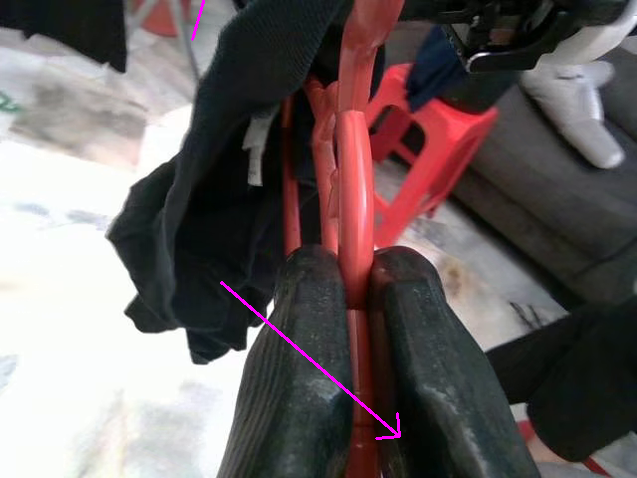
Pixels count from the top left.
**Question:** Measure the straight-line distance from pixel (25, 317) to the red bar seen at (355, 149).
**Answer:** 90cm.

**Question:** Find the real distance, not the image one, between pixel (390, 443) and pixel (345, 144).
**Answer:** 6cm.

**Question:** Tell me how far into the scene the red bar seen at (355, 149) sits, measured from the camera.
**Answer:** 9cm.

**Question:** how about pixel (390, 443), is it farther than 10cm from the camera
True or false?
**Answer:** False.

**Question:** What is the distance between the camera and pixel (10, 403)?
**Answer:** 68cm.

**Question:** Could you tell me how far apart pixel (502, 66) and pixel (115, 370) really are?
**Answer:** 83cm.

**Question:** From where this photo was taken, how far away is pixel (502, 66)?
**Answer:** 14cm.

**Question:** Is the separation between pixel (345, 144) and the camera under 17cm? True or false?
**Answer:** True.

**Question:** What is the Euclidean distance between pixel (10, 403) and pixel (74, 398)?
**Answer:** 9cm.

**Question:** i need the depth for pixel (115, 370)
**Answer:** 76cm.

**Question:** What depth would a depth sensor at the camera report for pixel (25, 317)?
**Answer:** 76cm.

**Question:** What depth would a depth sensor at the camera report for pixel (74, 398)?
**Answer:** 71cm.

